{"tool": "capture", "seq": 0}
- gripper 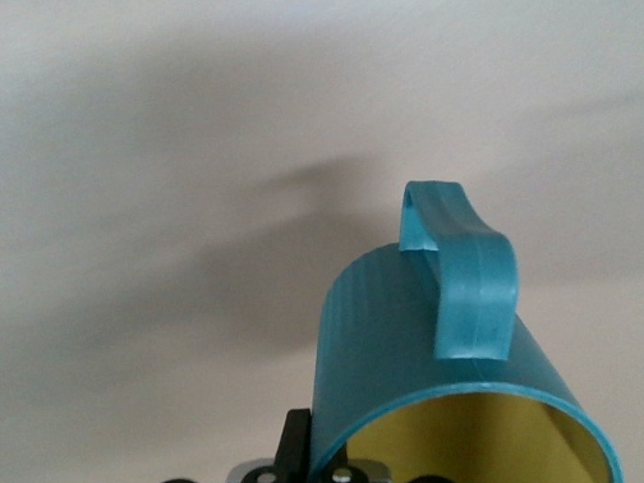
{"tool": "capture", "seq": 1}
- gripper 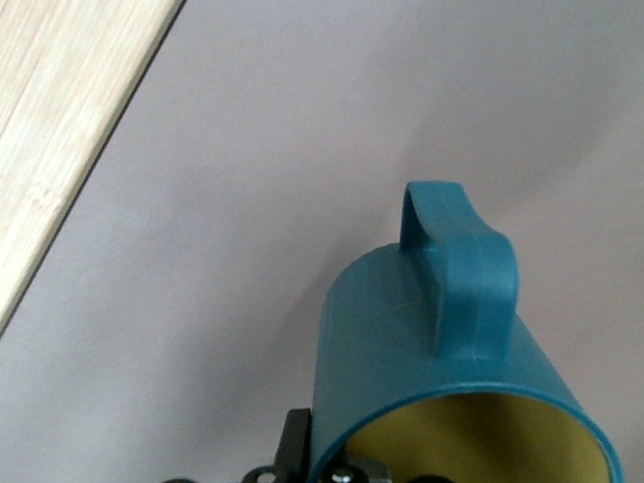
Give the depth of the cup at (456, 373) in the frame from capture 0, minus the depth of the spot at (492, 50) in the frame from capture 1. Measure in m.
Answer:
-0.158 m.
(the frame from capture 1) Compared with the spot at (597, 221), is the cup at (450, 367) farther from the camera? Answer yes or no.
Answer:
No.
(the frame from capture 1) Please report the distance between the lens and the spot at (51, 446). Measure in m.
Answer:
0.350 m.
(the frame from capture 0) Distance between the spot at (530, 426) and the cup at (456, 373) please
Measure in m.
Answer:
0.072 m.
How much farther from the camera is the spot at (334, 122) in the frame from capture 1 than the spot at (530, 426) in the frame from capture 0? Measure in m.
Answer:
0.120 m.
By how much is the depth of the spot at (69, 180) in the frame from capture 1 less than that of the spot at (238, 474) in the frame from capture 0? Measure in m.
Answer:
0.060 m.
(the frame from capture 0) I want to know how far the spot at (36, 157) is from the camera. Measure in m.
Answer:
0.260 m.
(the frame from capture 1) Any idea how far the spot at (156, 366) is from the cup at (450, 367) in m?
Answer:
0.263 m.
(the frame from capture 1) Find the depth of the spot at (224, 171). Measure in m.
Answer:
0.289 m.
